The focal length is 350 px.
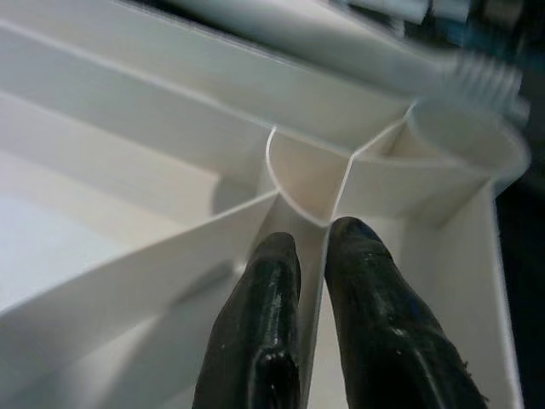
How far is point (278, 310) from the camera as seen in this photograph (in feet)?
0.208

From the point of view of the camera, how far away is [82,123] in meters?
0.170

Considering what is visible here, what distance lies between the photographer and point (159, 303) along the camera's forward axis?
0.116m

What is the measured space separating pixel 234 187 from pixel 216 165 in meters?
0.014

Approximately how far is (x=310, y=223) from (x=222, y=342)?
0.052 meters

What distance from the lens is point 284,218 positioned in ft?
0.376

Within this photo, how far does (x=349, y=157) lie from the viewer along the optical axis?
0.456ft

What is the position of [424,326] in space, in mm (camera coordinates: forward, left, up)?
(60, -26, -22)

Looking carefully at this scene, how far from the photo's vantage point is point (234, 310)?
6.6 cm

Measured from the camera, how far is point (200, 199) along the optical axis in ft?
0.499

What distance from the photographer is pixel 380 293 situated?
6.5 cm

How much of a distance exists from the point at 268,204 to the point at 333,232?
3.1 centimetres

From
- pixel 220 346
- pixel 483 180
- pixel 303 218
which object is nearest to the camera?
pixel 220 346

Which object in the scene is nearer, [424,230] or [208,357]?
[208,357]

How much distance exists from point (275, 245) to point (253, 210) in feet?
0.113

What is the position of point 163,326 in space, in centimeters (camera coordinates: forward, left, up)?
(11.7, 3.8, -4.2)

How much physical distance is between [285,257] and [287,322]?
17 millimetres

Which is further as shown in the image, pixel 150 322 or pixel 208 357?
pixel 150 322

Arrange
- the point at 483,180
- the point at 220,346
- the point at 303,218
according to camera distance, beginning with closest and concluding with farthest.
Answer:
the point at 220,346
the point at 303,218
the point at 483,180

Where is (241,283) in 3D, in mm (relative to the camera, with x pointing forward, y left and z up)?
(73, 7, -17)

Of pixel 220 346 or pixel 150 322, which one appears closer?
pixel 220 346

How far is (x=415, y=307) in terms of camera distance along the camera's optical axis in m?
0.063
